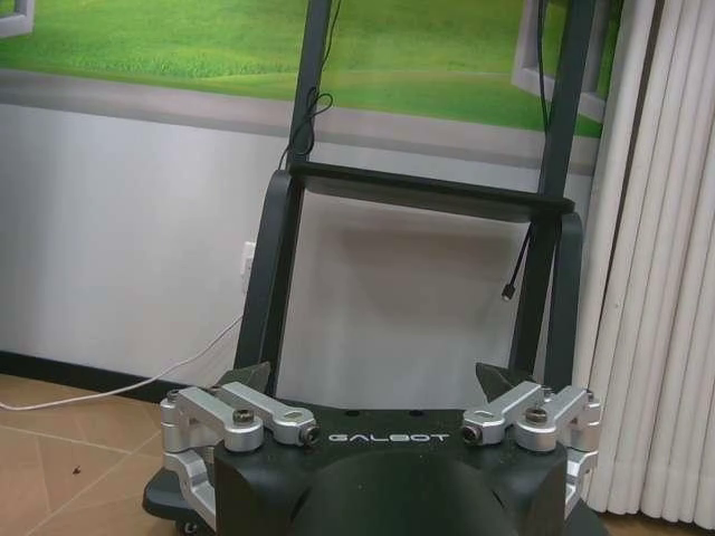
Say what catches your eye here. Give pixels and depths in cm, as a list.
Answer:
- black stand (419, 195): 77.9 cm

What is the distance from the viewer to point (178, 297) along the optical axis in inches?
41.87

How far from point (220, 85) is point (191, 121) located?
0.109m

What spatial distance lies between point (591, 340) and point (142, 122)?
111.1 centimetres

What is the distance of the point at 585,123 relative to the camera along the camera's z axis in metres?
0.957

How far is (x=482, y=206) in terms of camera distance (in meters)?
0.777

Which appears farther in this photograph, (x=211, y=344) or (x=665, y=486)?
(x=211, y=344)

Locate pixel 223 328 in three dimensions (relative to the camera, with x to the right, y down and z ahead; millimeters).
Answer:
(-311, 139, 1056)

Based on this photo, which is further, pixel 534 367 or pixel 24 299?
pixel 24 299

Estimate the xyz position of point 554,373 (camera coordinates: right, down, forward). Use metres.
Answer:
(0.332, 0.168, 0.714)

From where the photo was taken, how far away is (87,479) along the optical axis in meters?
0.744

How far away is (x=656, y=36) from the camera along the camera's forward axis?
0.816 m

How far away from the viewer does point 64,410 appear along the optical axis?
0.969m

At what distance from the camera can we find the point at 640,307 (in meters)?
0.817

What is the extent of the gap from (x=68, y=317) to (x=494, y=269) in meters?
1.052

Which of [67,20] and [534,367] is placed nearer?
[534,367]

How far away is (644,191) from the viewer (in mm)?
814

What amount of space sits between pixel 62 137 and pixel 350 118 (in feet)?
2.356
